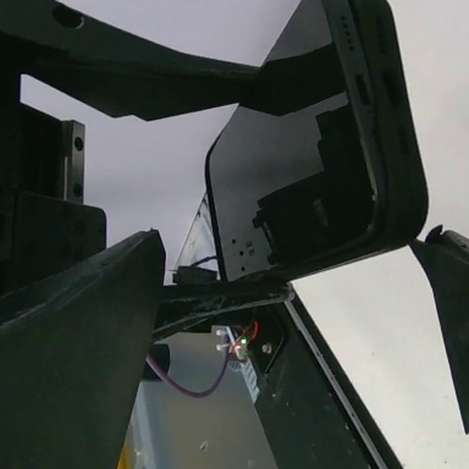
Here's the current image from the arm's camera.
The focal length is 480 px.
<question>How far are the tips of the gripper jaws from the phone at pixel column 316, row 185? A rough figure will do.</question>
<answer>approx. 2 cm</answer>
